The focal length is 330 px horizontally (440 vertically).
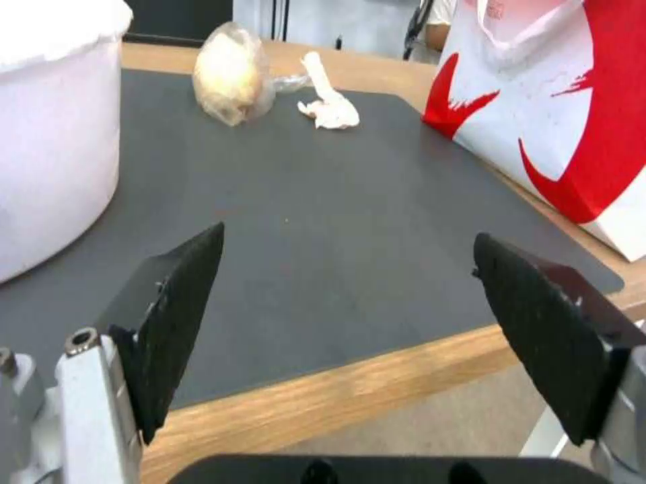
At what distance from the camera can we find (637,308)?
0.931 ft

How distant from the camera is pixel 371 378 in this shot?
178mm

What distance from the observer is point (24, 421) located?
0.07m

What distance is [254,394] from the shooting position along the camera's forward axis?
15.8cm

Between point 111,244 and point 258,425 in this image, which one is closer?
point 258,425

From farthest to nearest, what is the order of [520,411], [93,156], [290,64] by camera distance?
[520,411]
[290,64]
[93,156]

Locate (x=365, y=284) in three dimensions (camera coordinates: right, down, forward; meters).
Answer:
(0.031, 0.021, 0.227)

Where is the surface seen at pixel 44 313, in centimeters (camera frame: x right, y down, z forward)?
(-14.0, 2.7, 16.5)

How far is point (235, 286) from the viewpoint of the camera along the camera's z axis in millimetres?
203

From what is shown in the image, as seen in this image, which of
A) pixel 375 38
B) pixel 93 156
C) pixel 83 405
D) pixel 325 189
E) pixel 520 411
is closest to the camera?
pixel 83 405

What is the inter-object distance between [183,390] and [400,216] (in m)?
0.21

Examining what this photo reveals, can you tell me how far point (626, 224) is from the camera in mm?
319

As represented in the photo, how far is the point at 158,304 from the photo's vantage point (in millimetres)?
86

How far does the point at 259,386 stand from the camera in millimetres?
161

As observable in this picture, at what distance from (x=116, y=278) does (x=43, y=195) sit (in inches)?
1.87

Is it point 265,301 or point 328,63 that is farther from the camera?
point 328,63

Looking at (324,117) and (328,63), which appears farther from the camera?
(328,63)

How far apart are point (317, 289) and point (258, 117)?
23.2cm

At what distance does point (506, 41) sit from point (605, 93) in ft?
0.33

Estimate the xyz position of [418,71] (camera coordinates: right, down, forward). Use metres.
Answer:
(0.240, -0.317, 0.803)

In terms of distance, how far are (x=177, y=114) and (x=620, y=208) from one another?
1.501 ft

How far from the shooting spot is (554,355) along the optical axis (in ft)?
0.29

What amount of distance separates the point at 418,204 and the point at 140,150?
25.9cm
